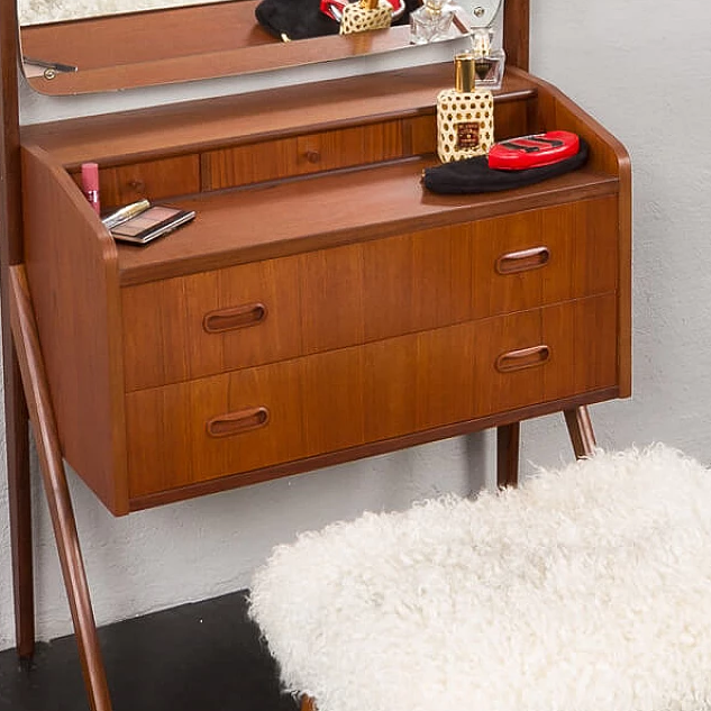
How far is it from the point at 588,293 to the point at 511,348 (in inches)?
5.5

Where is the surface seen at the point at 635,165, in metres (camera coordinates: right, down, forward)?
(0.48, -0.32, 3.23)

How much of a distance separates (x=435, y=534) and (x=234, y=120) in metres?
0.76

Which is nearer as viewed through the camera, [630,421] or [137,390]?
[137,390]

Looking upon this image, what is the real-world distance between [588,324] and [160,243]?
2.17 feet

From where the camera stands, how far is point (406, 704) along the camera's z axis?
2048 mm

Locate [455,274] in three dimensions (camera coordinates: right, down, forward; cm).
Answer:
(14, -11, 268)

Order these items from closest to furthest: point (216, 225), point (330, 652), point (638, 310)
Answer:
1. point (330, 652)
2. point (216, 225)
3. point (638, 310)

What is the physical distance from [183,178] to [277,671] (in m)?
0.80

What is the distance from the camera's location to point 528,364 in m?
2.79

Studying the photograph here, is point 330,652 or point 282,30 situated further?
point 282,30

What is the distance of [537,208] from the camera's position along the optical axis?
2.69m

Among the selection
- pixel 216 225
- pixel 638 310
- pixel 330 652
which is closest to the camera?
pixel 330 652

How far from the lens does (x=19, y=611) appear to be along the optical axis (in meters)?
2.99

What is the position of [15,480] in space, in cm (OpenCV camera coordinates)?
(-51, 19, 288)

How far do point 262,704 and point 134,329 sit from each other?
71cm

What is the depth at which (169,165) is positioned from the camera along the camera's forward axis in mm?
2712

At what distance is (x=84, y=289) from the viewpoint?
253cm

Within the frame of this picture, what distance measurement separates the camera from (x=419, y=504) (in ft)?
8.01

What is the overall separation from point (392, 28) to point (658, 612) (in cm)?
112

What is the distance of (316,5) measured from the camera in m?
2.83

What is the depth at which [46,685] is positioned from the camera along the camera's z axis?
296 centimetres

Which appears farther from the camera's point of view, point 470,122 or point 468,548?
point 470,122
